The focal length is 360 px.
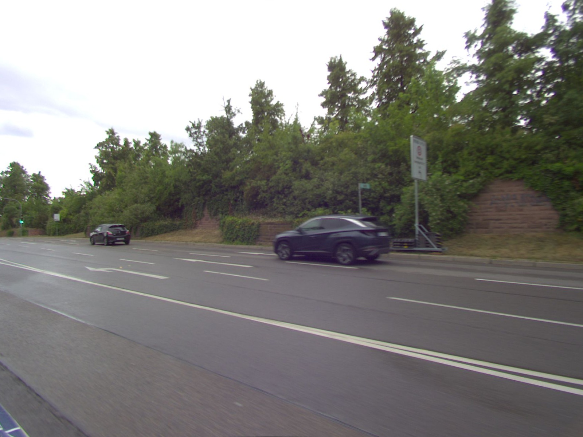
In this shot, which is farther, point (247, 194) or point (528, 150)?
point (247, 194)

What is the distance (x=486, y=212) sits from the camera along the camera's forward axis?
47.6ft

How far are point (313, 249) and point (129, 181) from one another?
1077 inches

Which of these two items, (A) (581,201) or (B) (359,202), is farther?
(B) (359,202)

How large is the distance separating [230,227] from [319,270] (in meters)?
12.0

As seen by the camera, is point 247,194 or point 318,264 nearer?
point 318,264

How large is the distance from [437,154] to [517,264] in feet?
23.6

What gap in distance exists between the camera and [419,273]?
30.2 feet

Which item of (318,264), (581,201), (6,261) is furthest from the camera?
(6,261)

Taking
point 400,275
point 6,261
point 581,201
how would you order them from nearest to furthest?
point 400,275
point 581,201
point 6,261

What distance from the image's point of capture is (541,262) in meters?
10.7

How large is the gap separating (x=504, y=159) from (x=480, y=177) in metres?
1.01

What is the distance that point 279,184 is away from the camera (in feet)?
64.3

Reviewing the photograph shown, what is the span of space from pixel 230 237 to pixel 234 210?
4.33m

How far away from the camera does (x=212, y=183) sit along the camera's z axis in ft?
83.9

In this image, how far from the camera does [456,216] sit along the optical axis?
1464cm

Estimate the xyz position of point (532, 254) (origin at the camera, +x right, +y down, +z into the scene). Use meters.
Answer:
(7.35, 1.06, 11.56)

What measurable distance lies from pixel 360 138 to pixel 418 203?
5.07 m

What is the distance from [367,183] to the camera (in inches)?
639

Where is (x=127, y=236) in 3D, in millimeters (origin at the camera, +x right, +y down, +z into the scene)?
(-10877, 1153, 23523)

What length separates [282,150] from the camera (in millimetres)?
20608

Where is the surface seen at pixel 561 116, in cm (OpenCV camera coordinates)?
(969, -358, 1363)

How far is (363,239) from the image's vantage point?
11494 millimetres
